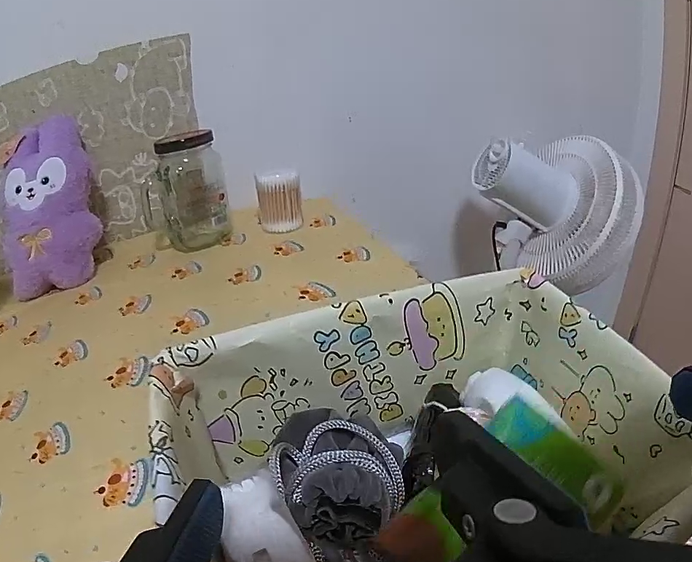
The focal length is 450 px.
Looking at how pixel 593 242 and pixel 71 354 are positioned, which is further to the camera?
pixel 593 242

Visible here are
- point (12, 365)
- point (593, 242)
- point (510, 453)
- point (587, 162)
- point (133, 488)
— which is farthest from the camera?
point (587, 162)

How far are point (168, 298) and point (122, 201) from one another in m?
0.243

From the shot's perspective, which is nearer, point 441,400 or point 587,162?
point 441,400

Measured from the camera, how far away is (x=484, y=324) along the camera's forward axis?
224mm

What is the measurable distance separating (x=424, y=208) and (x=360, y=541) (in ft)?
2.278

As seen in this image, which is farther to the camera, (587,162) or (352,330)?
(587,162)

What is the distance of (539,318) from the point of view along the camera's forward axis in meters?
0.215

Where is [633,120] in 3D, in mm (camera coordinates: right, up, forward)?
(694, 436, 900)

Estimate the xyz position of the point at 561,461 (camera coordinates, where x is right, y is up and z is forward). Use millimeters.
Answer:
(71, -56, 124)

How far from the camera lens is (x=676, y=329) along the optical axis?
0.945 meters

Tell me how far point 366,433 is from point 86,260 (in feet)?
1.509

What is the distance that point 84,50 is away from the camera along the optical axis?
18.28 inches

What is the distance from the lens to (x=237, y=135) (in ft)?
1.994

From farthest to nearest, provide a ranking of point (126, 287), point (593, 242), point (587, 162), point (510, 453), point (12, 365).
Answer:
point (587, 162) > point (593, 242) > point (126, 287) > point (12, 365) > point (510, 453)

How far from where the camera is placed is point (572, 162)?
0.666 metres

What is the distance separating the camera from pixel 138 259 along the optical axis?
1.713ft

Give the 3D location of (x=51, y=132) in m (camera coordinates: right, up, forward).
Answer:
(-0.364, 0.208, 0.458)

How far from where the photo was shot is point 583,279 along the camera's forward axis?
0.619 metres

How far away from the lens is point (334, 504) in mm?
140

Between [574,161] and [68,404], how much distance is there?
0.761 meters

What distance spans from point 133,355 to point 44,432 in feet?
0.330

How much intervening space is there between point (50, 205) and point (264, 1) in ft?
1.268
